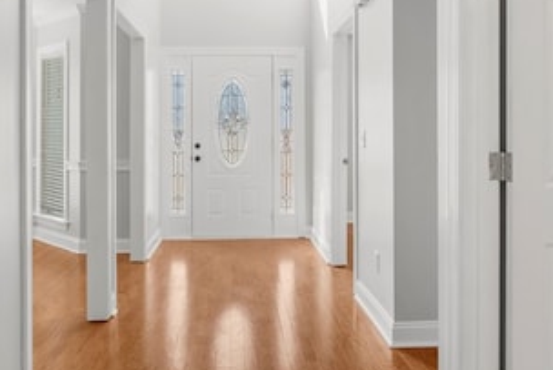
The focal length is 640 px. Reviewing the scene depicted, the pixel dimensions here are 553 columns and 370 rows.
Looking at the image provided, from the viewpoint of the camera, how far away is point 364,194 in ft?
14.4

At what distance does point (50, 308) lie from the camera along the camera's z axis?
4.37 m

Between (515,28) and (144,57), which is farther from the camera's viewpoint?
(144,57)

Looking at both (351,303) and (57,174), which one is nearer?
(351,303)

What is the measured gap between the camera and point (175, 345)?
11.9ft

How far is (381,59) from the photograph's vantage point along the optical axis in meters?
3.88

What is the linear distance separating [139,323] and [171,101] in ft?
11.1

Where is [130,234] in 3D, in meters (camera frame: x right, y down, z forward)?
(-1.40, 0.46, 6.06)

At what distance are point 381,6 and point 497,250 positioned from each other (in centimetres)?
218

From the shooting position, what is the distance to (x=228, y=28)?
689 centimetres

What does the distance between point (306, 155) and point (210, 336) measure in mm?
3557

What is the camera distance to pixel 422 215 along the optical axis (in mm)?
3657

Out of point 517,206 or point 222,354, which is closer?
point 517,206

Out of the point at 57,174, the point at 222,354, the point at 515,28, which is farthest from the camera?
the point at 57,174

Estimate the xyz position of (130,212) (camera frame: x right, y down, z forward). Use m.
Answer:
(-1.40, 0.25, 6.03)

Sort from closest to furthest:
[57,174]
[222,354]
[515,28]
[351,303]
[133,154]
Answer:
[515,28] → [222,354] → [351,303] → [133,154] → [57,174]

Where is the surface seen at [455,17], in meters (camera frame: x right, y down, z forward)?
(0.58, -0.55, 2.08)

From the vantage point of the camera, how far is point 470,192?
2.08 m

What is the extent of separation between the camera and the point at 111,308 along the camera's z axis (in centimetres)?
415

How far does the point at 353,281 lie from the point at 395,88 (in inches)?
72.7

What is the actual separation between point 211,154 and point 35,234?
7.09 feet

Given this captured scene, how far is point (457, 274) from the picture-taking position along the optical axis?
213 cm

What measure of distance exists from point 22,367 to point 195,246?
426 centimetres
